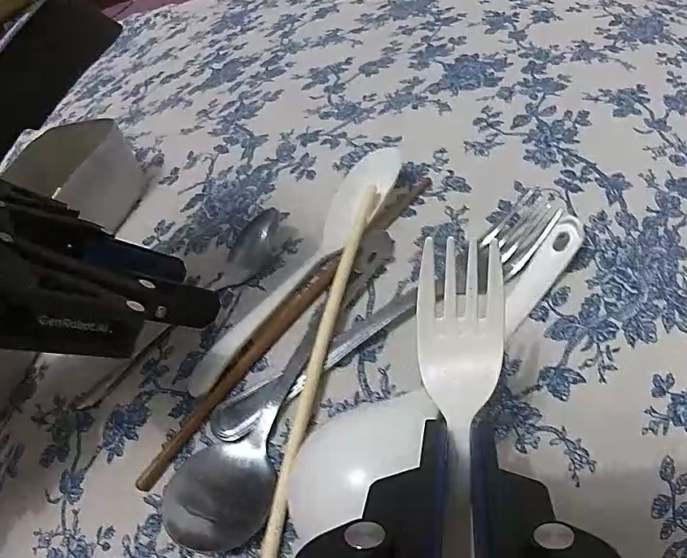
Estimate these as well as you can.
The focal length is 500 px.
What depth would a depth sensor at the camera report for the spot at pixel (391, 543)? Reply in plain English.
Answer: The scene depth at the spot at pixel (391, 543) is 8cm.
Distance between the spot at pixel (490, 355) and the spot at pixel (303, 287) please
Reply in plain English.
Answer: The distance separating the spot at pixel (490, 355) and the spot at pixel (303, 287) is roughly 12cm.
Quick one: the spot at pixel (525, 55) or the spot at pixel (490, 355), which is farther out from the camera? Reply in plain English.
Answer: Ranking the spot at pixel (490, 355) and the spot at pixel (525, 55) by depth, the farther comes out as the spot at pixel (525, 55).
